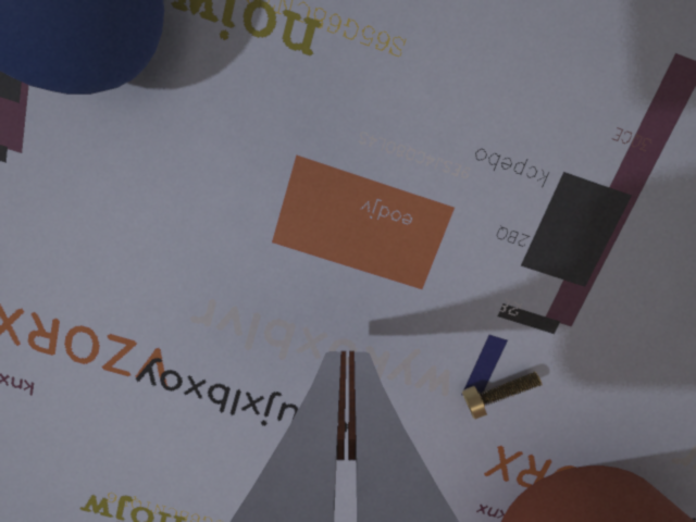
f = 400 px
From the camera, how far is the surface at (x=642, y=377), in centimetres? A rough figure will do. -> Somewhere near 13 cm.
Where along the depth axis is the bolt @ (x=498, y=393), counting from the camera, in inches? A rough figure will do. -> 5 in or so.
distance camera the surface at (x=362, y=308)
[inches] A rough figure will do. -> Looks like 5 in.
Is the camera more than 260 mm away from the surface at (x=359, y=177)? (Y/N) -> N.
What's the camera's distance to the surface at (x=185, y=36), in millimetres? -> 107 mm.
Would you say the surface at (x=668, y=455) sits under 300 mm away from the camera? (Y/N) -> Y.
